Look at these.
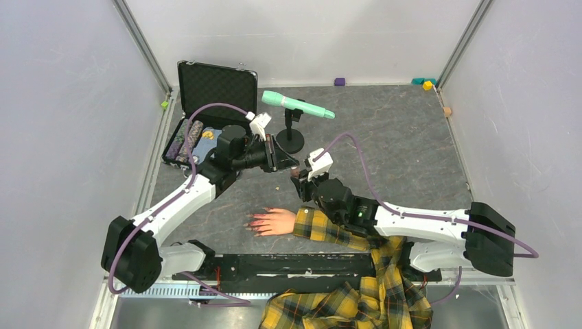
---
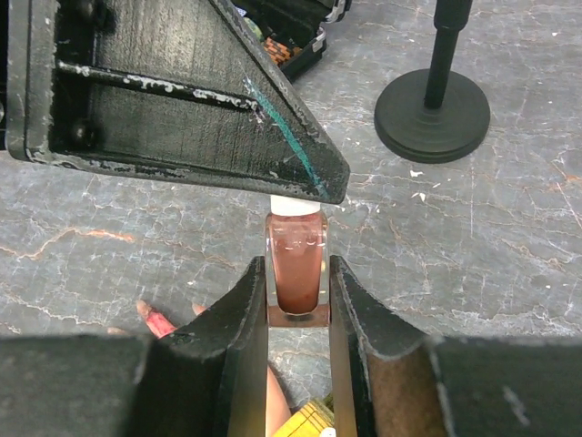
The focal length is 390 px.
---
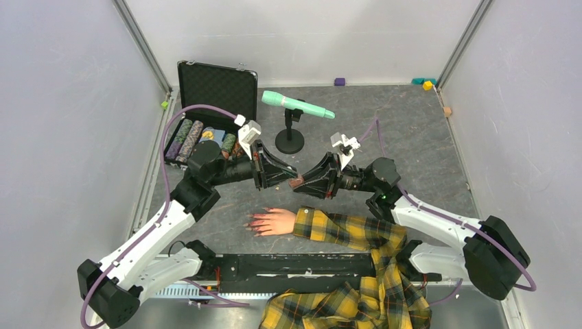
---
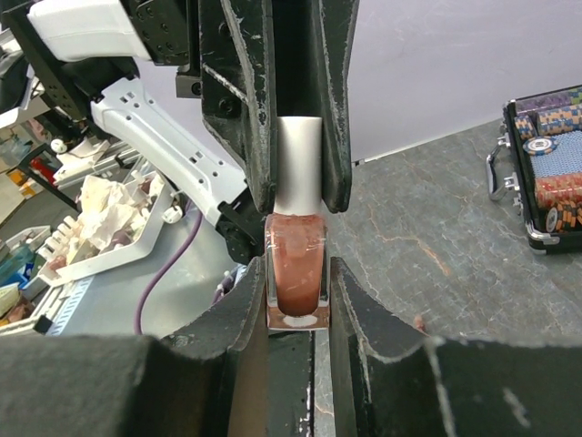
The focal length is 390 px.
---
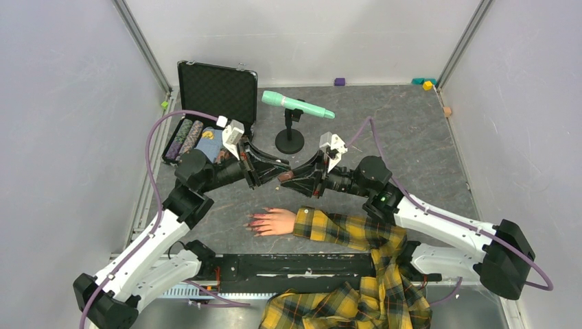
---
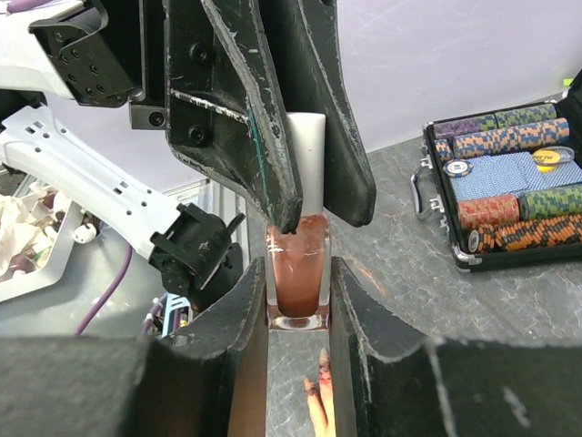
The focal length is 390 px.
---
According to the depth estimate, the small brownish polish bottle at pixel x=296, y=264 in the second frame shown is 12.0 centimetres from the camera.
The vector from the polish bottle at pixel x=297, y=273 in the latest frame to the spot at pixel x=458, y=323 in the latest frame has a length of 36.9 centimetres.
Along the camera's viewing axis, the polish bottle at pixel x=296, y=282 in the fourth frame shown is 11.9 centimetres out.
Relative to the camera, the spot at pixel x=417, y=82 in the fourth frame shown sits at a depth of 68.5 centimetres.
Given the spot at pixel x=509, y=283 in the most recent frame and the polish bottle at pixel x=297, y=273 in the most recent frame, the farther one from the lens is the spot at pixel x=509, y=283 in the most recent frame.
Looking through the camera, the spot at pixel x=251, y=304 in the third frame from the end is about 9.8 centimetres away.
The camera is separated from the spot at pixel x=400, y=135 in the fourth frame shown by 75.2 centimetres.
